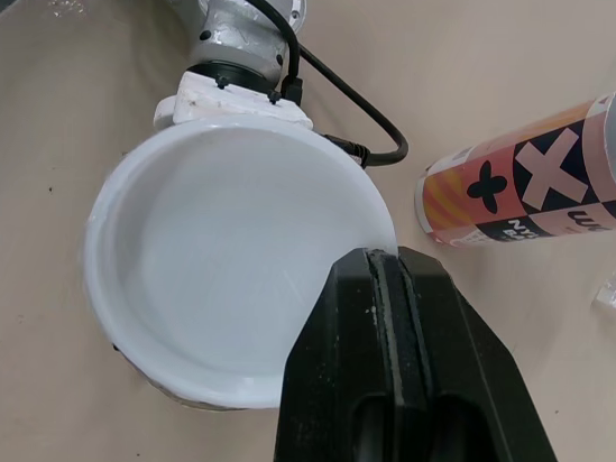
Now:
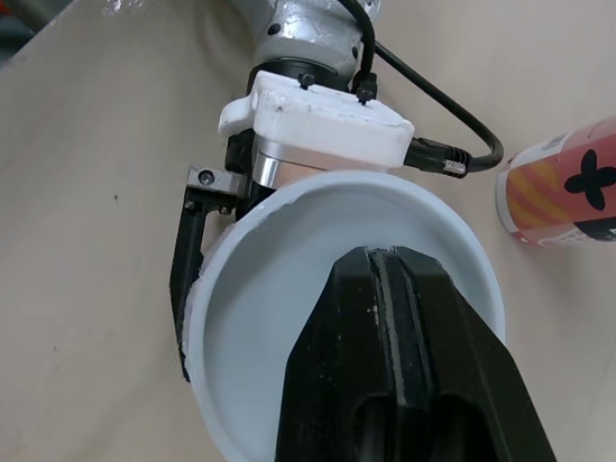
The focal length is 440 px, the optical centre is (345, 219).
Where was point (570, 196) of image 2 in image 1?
[471, 201]
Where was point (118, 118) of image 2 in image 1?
[57, 114]
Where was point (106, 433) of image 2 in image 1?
[32, 410]
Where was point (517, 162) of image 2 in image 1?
[433, 169]
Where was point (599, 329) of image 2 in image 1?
[505, 321]
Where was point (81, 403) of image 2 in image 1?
[8, 381]
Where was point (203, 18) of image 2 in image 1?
[144, 25]
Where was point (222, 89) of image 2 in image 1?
[164, 88]
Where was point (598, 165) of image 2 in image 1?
[492, 174]
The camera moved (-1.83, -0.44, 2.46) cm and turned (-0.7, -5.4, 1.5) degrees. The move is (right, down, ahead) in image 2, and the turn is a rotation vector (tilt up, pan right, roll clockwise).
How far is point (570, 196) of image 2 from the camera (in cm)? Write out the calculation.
Match in image 1: (471, 201)
Lens distortion: small
With the camera's turn undone = (471, 201) rotated by (0.7, 5.4, -1.5) degrees = (517, 191)
Shift in x = 517 - 570 = -53 px
Pixels from centre = 517 - 345 = 172 px
Depth = (focal length × move right - pixels from centre × move ahead) / shift = (440 × (-1.83) - 172 × 2.46) / (-53) = (-805.2 - 423.12) / (-53) = -1228.32 / (-53) = 23.2 cm
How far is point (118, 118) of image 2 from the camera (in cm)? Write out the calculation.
Match in image 1: (57, 114)
Lens distortion: small
With the camera's turn undone = (57, 114) rotated by (0.7, 5.4, -1.5) degrees = (110, 121)
Shift in x = 110 - 118 = -8 px, too small to triangulate
Depth by eye ≈ 20.8 cm
